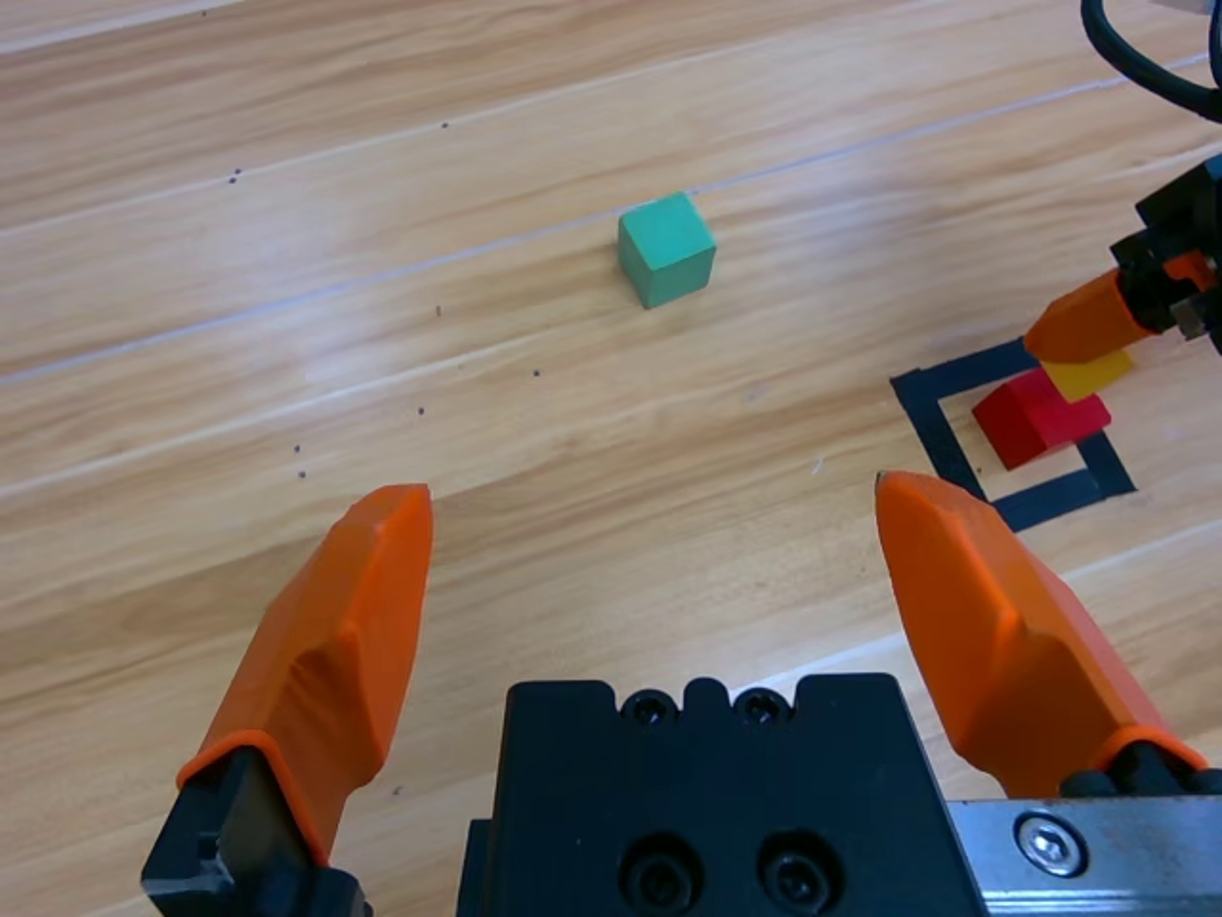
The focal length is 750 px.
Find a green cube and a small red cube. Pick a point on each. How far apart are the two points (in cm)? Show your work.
Green cube: at (669, 247), depth ≈ 40.5 cm
Small red cube: at (1024, 419), depth ≈ 37.6 cm
Offset in the image plane ≈ 20.0 cm
Depth offset = 40.5 − 37.6 = 2.9 cm
Distance = √(offset in the image plane² + depth offset²) = √(20.0² + 2.9²) = 20.2 cm
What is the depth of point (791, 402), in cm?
41.9
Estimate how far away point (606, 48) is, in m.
0.500
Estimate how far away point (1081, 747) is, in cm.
8.6
